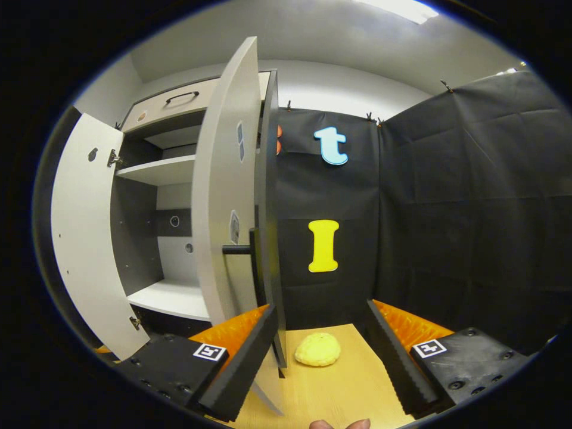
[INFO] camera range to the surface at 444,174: 59.2 cm
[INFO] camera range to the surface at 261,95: 39.7 cm
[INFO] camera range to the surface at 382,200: 100.7 cm
